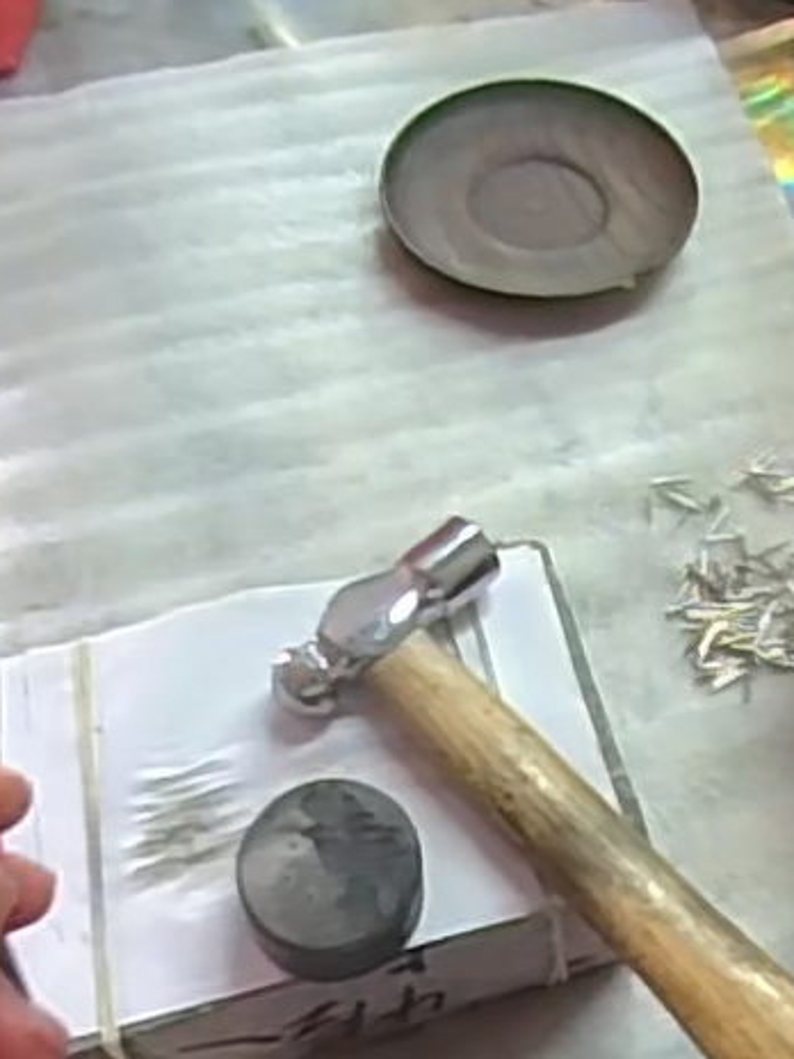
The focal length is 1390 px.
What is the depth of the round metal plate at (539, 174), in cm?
52.9
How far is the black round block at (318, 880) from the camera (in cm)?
29.6
